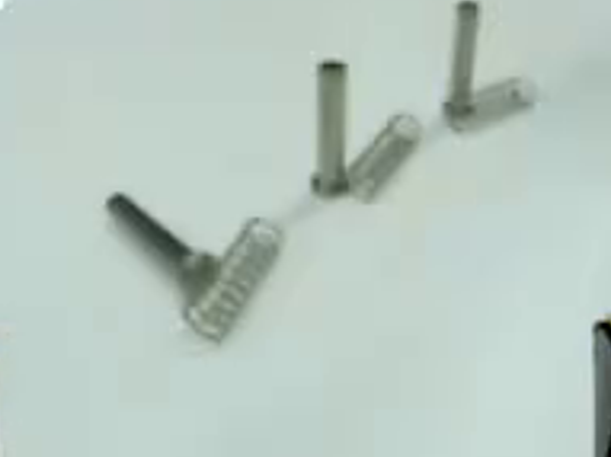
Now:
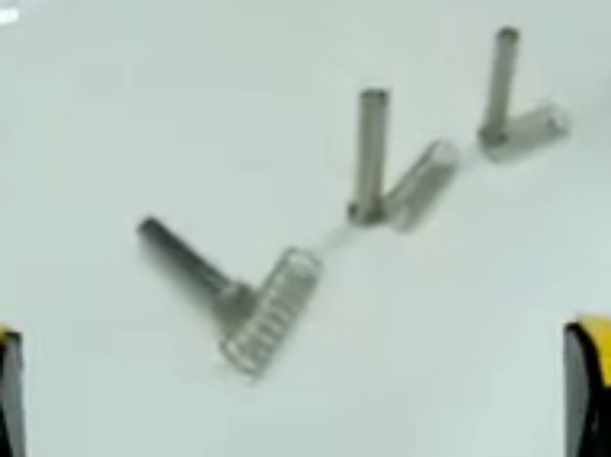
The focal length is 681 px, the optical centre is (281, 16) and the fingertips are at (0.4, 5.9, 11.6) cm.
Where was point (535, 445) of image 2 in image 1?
[539, 433]
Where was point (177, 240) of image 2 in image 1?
[143, 213]
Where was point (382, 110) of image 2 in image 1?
[341, 82]
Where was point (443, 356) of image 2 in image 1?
[408, 322]
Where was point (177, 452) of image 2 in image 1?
[144, 421]
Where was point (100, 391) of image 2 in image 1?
[70, 365]
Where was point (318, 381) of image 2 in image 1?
[286, 349]
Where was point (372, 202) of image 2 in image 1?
[335, 174]
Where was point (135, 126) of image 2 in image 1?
[105, 108]
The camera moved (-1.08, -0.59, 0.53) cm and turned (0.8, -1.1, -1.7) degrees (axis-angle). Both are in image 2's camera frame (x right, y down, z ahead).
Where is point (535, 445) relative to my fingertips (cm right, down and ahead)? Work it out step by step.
In image 1: (539, 433)
Lens distortion: too large to triangulate
Depth ≈ 16.3 cm
Right of the camera ≈ 7.6 cm
Down from the camera ≈ 12.8 cm
From the fingertips = (right, down, depth) − fingertips = (7.6, 12.8, 16.3) − (0.4, 5.9, 11.6) = (7.2, 6.9, 4.7) cm
Between the fingers? no
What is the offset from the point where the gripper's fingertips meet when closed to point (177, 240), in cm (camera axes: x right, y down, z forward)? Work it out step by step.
In image 1: (143, 213)
Lens distortion: small
Corrected for the turn = (143, 213) rotated by (-0.8, 1.1, 1.7) degrees = (150, 219)
Shift in x = 150 − 177 = -27 px
Pixels from centre = 150 − 281 = -131 px
Depth = (focal length × move right − pixels from centre × move ahead) ÷ shift = (681 × (-1.08) − (-131) × 0.53) ÷ (-27) = (-735.48 − (-69.43)) ÷ (-27) = -666.05 ÷ (-27) = 24.7 cm
Right of the camera ≈ -4.0 cm
Down from the camera ≈ 8.5 cm
From the fingertips = (right, down, depth) − fingertips = (-4.0, 8.5, 24.7) − (0.4, 5.9, 11.6) = (-4.4, 2.6, 13.1) cm
Between the fingers? no
